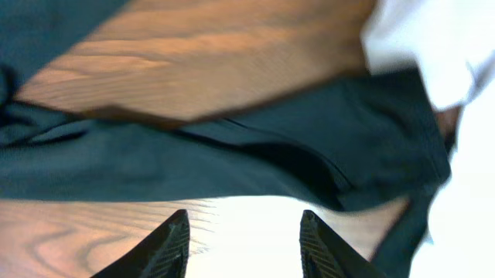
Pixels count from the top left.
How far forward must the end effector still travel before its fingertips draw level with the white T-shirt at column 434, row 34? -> The white T-shirt at column 434, row 34: 9.8 cm.
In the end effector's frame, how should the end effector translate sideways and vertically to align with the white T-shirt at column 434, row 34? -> Move 11.8 cm to the right and 6.6 cm up.
